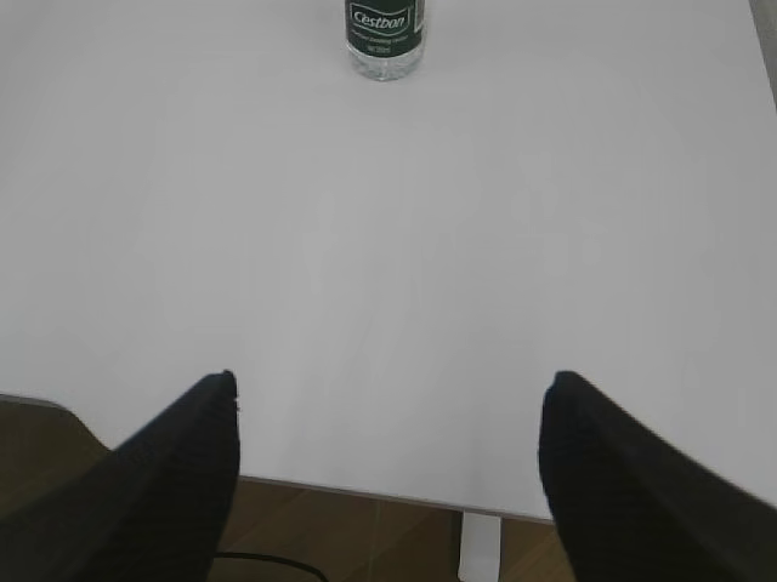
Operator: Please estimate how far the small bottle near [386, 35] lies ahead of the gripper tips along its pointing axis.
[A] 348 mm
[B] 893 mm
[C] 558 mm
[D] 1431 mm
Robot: [A] 348 mm
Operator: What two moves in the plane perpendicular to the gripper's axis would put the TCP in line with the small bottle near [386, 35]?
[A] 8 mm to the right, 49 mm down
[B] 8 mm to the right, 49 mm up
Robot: [B] 8 mm to the right, 49 mm up
